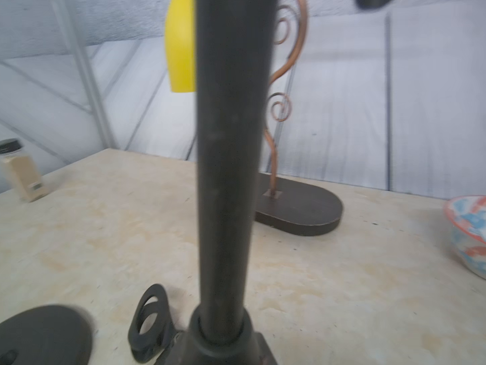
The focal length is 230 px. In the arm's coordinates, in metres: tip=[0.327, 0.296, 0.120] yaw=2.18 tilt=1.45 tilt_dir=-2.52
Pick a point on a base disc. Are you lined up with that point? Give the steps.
Base disc: pixel (27, 359)
Going straight down, the gripper lands: below the picture
Gap right in the picture ≈ -0.169 m
Gap up in the picture ≈ 0.040 m
Picture right, in the arm's axes = (cos(yaw), sin(yaw)) = (cos(2.18), sin(2.18)) = (-0.572, 0.820)
Picture up, in the arm's axes = (-sin(yaw), cos(yaw)) = (-0.820, -0.572)
Move = gap right * picture right + gap up * picture up = -0.169 * (-0.572, 0.820) + 0.040 * (-0.820, -0.572) = (0.064, -0.161) m
Target = tip + move = (0.327, 0.296) + (0.064, -0.161) = (0.391, 0.135) m
Length of the move = sqrt(0.064^2 + (-0.161)^2) = 0.173 m
Lined up (within 0.02 m)? 0.173 >= 0.02, so no
